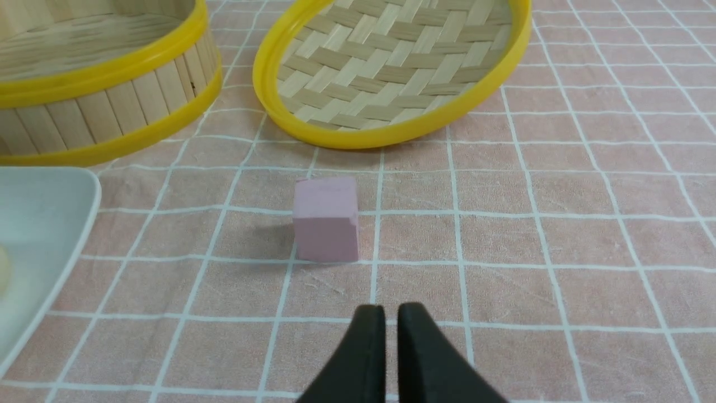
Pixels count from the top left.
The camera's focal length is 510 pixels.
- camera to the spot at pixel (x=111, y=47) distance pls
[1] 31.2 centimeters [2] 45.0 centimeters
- [2]
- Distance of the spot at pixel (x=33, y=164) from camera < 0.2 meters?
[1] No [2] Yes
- [1]
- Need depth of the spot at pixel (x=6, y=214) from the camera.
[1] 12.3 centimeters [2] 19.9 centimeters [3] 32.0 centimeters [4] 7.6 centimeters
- [3]
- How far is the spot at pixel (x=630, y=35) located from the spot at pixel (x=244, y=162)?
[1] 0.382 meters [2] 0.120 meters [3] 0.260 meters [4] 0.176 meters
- [1]
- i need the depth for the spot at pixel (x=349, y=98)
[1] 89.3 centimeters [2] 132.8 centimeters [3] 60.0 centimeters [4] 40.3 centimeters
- [4]
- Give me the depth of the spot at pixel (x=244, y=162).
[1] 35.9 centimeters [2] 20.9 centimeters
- [1]
